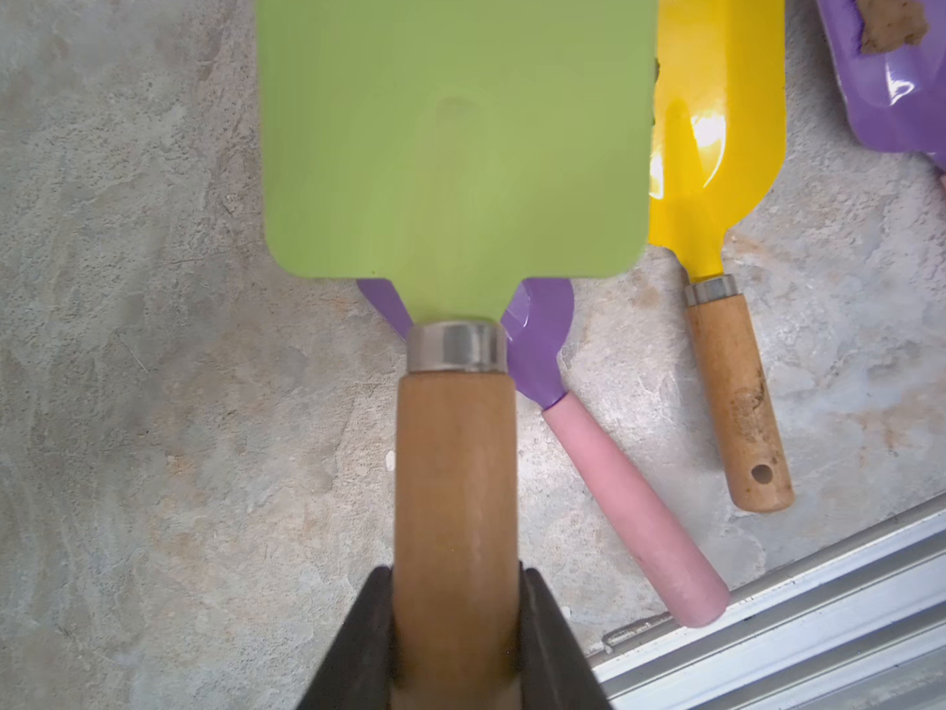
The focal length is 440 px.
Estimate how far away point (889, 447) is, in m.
0.195
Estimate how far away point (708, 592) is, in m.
0.178
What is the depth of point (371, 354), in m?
0.206
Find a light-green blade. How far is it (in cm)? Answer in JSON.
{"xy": [458, 41], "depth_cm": 8.3}
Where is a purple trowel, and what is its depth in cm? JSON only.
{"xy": [916, 91], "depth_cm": 16.7}
